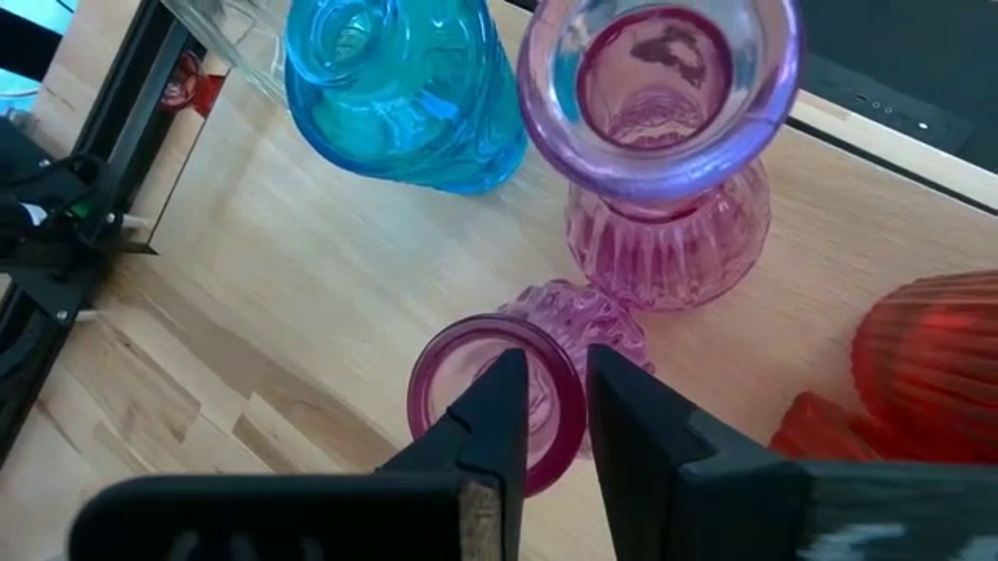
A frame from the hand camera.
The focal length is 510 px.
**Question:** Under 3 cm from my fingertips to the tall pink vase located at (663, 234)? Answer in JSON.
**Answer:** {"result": false}

